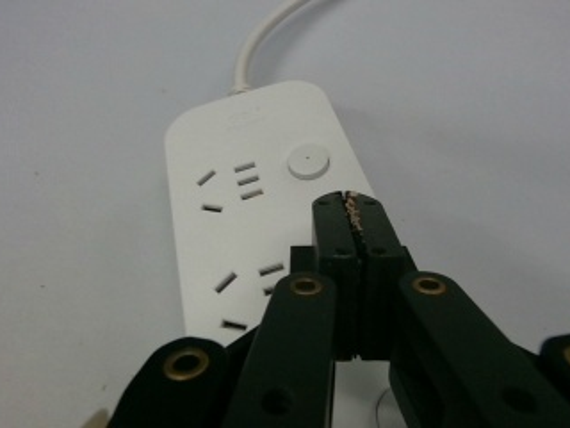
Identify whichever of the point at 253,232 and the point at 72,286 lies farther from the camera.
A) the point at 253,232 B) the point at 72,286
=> B
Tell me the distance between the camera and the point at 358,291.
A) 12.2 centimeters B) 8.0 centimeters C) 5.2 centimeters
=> B
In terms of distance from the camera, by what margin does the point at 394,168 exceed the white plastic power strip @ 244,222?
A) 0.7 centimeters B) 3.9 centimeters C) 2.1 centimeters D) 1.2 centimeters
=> B
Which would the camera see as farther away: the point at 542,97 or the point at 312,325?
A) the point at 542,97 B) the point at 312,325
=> A
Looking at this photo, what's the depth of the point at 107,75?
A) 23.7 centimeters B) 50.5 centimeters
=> A
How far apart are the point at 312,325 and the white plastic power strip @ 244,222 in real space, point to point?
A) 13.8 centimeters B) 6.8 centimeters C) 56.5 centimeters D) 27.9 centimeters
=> B
